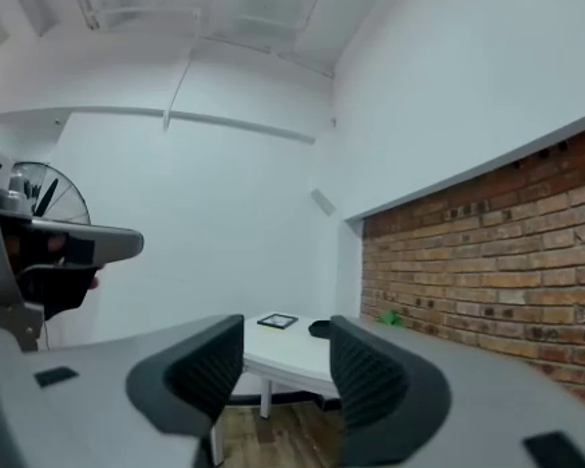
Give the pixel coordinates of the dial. I don't see a dial.
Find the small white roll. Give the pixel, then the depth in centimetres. I don't see any small white roll in this image.
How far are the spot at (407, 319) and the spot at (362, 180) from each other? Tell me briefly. It's about 88.8 cm.
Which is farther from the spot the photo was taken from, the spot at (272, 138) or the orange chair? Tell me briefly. I'd need a view that shows the orange chair, and this one doesn't.
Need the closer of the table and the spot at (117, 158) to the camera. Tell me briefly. Should be the table.
